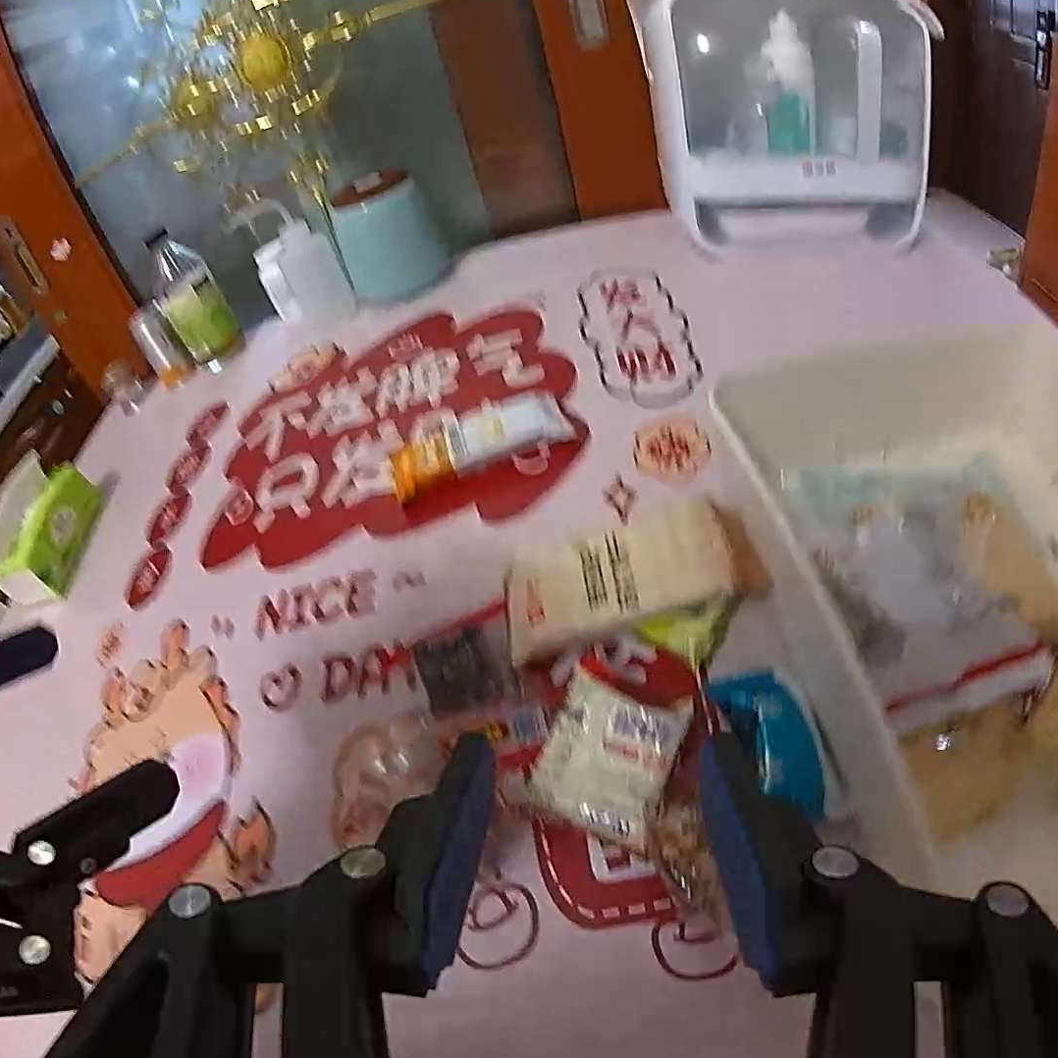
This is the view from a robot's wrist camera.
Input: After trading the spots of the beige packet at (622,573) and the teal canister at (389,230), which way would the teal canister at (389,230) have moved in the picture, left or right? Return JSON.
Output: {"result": "right"}
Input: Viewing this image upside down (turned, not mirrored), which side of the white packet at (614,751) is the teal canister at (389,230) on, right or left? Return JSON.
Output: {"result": "right"}
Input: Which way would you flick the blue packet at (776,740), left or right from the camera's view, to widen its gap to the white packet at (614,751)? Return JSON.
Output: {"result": "right"}
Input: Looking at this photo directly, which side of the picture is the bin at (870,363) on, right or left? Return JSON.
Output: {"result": "right"}
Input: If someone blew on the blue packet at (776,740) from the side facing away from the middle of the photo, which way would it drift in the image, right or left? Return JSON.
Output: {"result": "left"}
